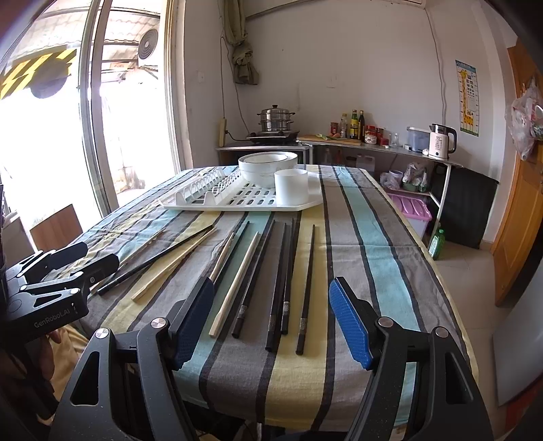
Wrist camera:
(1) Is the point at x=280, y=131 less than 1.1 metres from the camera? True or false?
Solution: False.
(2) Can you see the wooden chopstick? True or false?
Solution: True.
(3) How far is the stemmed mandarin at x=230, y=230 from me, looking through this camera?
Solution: Stemmed mandarin not found.
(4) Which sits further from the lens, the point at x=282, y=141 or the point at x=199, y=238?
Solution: The point at x=282, y=141.
